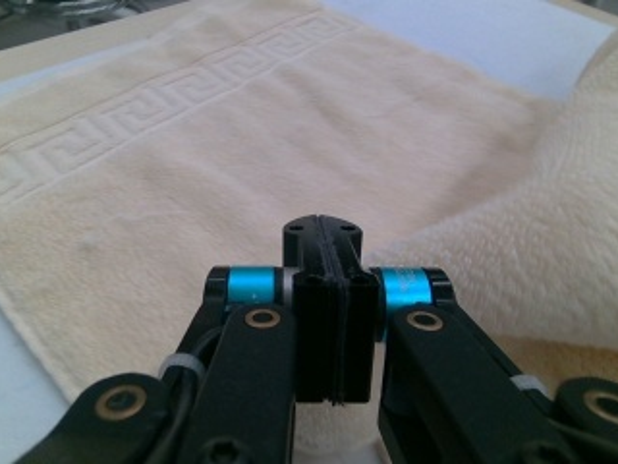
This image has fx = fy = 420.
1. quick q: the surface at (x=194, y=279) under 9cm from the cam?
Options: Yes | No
No
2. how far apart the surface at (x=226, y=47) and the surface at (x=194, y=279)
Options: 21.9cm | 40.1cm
21.9cm
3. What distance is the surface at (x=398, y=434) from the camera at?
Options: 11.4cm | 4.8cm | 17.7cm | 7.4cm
7.4cm
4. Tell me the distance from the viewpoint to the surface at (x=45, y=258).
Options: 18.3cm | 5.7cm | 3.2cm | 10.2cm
18.3cm
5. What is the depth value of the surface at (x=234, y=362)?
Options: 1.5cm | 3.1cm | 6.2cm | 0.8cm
6.2cm
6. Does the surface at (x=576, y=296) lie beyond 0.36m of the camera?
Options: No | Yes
No
